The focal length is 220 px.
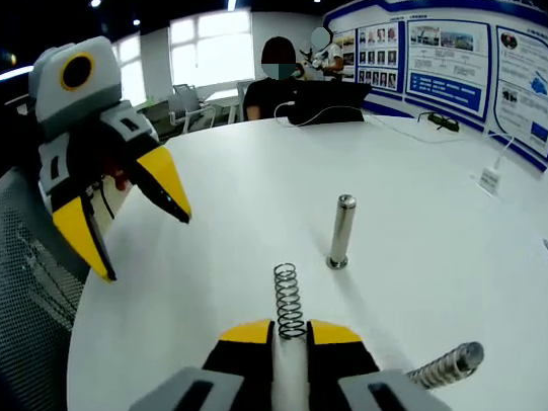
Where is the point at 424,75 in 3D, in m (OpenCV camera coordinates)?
(1.673, -1.559, 1.647)

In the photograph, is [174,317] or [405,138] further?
[405,138]

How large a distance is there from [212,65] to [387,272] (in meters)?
4.704

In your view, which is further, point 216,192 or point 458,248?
point 216,192

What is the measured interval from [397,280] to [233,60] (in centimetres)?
471.2

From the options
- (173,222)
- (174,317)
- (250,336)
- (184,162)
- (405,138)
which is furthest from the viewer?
(405,138)

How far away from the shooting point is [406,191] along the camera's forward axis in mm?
231

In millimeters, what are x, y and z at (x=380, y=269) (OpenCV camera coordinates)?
(81, 49, 143)

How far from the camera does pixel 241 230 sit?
19.6 cm

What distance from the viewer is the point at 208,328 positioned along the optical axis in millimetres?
116

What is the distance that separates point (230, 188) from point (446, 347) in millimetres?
270

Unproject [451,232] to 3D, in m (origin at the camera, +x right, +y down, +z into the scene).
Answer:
(0.184, 0.025, 0.165)

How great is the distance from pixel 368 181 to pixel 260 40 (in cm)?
468.7

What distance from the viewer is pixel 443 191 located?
0.751 feet

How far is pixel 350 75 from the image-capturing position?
10.281ft

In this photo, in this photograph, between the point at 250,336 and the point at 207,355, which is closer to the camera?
the point at 250,336

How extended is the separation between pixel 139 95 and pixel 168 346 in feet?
16.273

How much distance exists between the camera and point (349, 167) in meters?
0.293

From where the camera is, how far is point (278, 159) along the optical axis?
330 millimetres

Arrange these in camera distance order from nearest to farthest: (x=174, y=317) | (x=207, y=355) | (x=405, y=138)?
(x=207, y=355) < (x=174, y=317) < (x=405, y=138)

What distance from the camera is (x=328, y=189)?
24.4cm

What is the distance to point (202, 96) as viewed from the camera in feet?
12.742

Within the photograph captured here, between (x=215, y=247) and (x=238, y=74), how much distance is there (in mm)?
4615
